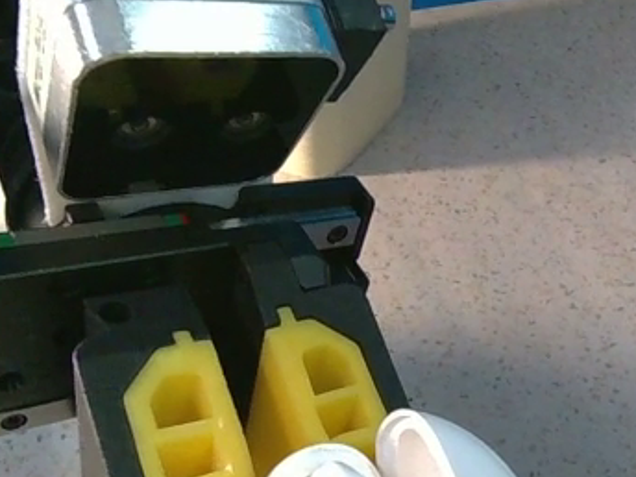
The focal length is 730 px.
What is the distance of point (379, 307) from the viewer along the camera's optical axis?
0.390 meters

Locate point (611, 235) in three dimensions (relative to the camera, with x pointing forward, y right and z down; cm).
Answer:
(41.8, 17.4, -0.2)

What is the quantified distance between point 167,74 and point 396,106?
40.9 centimetres

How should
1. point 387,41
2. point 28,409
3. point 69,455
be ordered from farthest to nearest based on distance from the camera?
point 387,41, point 69,455, point 28,409

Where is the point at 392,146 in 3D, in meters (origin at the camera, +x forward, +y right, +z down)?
(0.488, 0.050, -0.060)

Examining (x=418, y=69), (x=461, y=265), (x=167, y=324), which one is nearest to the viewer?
(x=167, y=324)

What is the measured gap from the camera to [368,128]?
480 millimetres

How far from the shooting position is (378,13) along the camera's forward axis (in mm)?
136

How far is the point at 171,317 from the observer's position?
0.484 ft

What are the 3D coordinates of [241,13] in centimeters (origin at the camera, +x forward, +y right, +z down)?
(11.3, -1.1, -3.3)

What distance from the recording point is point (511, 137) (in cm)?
48.9

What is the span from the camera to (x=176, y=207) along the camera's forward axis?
0.561 ft

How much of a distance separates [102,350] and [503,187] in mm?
356

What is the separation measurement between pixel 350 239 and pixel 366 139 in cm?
29.8

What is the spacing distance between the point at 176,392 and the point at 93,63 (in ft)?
0.215

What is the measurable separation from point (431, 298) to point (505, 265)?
0.050m

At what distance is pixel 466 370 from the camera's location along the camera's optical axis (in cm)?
35.6

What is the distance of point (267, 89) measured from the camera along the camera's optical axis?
0.120 meters

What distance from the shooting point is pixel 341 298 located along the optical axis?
0.527ft

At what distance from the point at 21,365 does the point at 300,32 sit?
0.094 m

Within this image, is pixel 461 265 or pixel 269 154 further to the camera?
pixel 461 265

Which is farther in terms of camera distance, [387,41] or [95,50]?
[387,41]

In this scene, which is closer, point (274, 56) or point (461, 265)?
point (274, 56)
